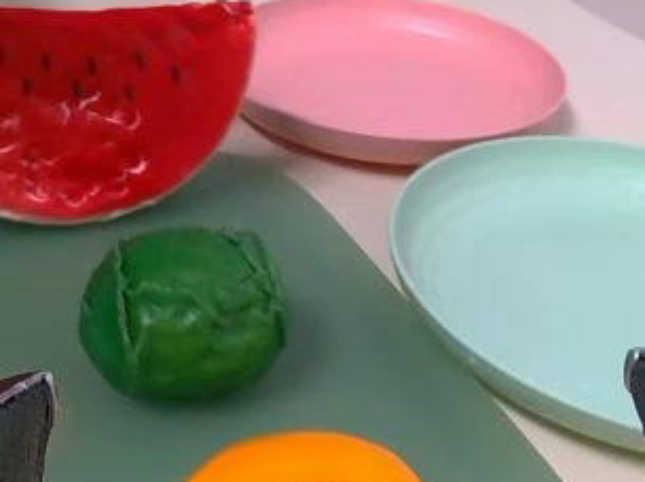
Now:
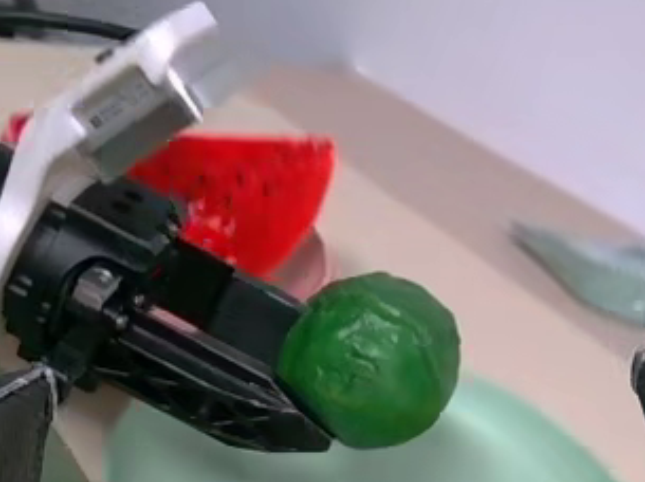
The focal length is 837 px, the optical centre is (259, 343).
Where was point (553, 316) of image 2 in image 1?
out of view
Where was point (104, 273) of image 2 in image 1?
moved
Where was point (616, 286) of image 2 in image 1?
out of view
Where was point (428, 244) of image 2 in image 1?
out of view
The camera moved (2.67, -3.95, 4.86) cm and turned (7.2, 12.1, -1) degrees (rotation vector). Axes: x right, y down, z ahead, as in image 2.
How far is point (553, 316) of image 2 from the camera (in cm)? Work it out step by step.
In image 1: out of view, so can't triangulate
Depth by eye ≈ 49.3 cm
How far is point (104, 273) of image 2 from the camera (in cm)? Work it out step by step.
In image 1: it moved, so can't triangulate
Depth by eye ≈ 24.7 cm
